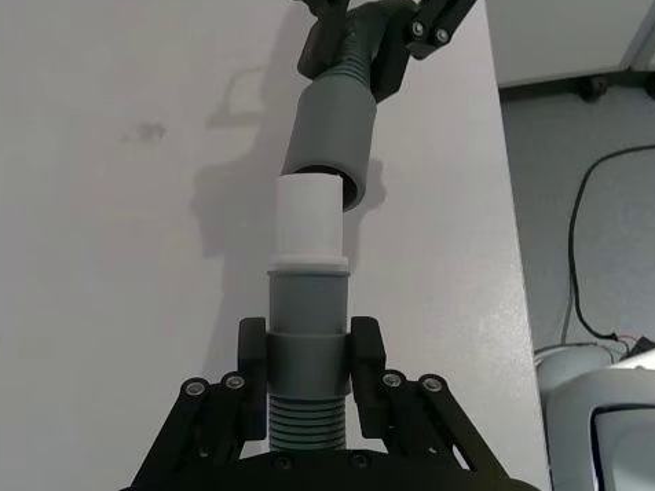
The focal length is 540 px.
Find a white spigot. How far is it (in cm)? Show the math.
Pixel: (310, 220)
Endpoints: (309, 173), (309, 270)
Size in the image = 270 − 173 = 97 px
Real size ≈ 3.1 cm
Distance = focal length × real size ÷ size in the image = 540 × 3.1 ÷ 97 = 17.3 cm
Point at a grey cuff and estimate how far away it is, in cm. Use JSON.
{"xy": [307, 301], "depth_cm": 16.9}
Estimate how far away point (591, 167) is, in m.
1.046
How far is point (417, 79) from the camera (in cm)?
31.0
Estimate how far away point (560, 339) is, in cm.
91.3
